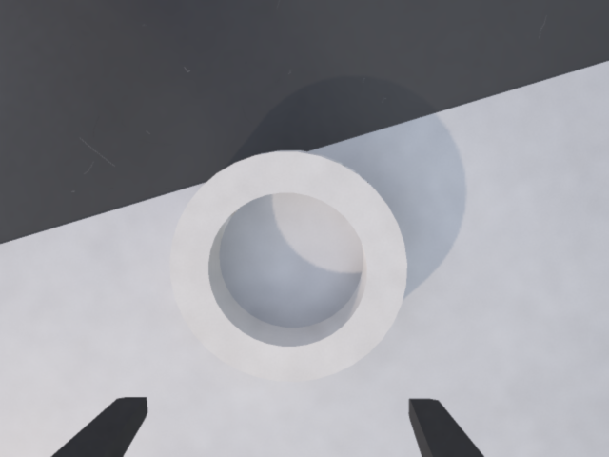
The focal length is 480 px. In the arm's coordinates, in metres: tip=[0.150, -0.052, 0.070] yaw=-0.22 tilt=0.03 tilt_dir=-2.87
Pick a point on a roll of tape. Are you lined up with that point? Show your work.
Roll of tape: at (258, 336)
Where the gripper would land: (302, 267)
Gap right in the image ≈ -0.022 m
Gap up in the image ≈ -0.031 m
Image right, in the arm's axes = (cos(yaw), sin(yaw)) = (cos(-0.22), sin(-0.22)) = (0.976, -0.218)
Image up, in the arm's axes = (-sin(yaw), cos(yaw)) = (0.218, 0.976)
Move = gap right × image right + gap up × image up = -0.022 × (0.976, -0.218) + (-0.031) × (0.218, 0.976) = (-0.028, -0.025) m
Goal = tip + move = (0.150, -0.052) + (-0.028, -0.025) = (0.122, -0.077) m
Length of the move = √((-0.028)² + (-0.025)²) = 0.038 m
Lined up (within 0.02 m)? 0.038 ≥ 0.02, so no
